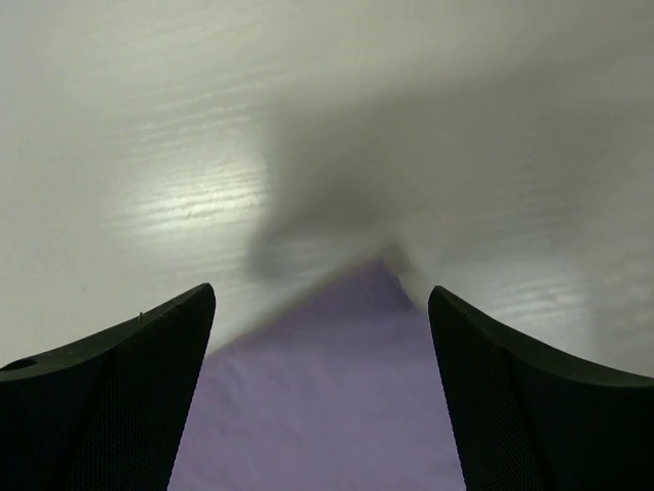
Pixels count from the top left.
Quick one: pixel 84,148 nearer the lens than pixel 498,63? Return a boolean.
False
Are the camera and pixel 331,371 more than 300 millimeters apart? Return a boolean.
False
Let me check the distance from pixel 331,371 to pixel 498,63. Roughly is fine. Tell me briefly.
Straight line: 139 millimeters.
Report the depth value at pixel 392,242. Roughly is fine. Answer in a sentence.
I'd say 158 millimeters.
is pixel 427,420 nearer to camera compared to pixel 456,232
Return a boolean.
False
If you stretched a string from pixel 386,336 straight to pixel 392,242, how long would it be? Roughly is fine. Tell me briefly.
Straight line: 42 millimeters.
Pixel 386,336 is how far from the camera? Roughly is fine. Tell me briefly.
Roughly 171 millimeters.
